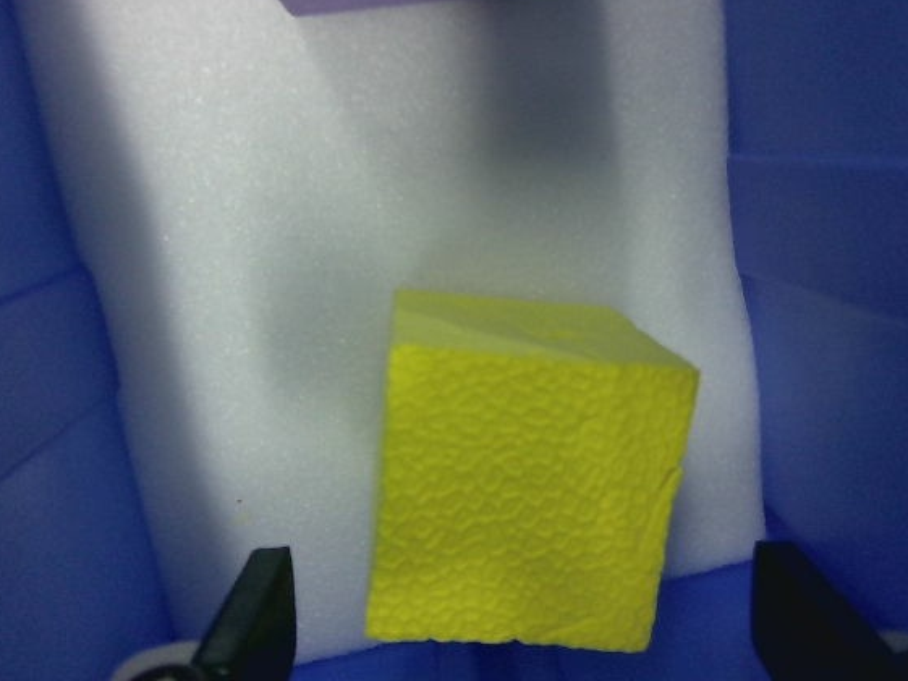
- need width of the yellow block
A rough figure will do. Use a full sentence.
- To fit around the yellow block, the fingers should spread 6 cm.
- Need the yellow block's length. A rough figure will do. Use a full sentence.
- Taking its longest dimension, the yellow block measures about 8 cm.
